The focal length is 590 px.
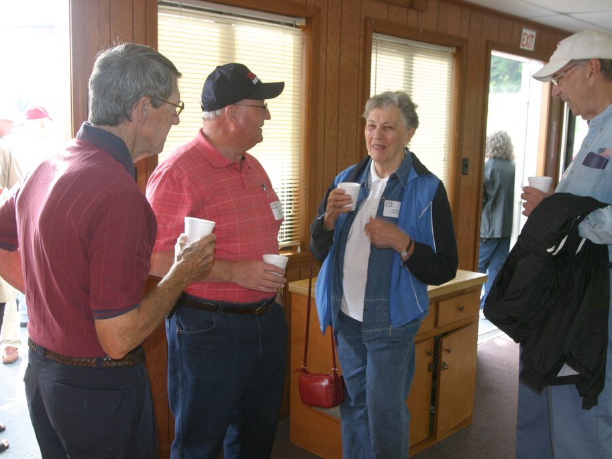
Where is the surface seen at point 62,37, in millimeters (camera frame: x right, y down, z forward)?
(-981, -770, 2343)

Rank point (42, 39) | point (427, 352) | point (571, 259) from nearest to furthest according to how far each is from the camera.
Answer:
point (571, 259) < point (427, 352) < point (42, 39)

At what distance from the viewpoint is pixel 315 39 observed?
125 inches

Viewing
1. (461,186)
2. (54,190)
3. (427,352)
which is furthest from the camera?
(461,186)

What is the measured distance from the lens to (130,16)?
2433mm

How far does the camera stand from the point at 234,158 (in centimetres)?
197

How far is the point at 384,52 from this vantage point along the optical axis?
374cm

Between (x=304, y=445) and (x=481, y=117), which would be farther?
(x=481, y=117)

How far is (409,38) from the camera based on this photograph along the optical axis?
12.5 feet

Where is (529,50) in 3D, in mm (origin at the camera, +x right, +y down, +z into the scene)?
(1851, -1484, 4891)

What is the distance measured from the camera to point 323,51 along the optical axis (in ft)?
10.6

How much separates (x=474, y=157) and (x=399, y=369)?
281 centimetres

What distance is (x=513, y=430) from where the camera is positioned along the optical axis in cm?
330

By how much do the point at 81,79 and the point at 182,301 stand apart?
106 centimetres

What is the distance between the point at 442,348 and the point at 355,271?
103 cm

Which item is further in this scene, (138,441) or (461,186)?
(461,186)

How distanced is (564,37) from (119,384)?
5.20 m

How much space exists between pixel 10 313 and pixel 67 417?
3.44 metres

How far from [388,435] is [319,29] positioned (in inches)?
83.7

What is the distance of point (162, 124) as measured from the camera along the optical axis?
142 cm

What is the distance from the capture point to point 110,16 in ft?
7.81

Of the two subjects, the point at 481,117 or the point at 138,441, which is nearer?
the point at 138,441

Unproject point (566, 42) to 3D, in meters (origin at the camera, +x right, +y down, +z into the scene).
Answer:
(0.88, -0.63, 2.00)
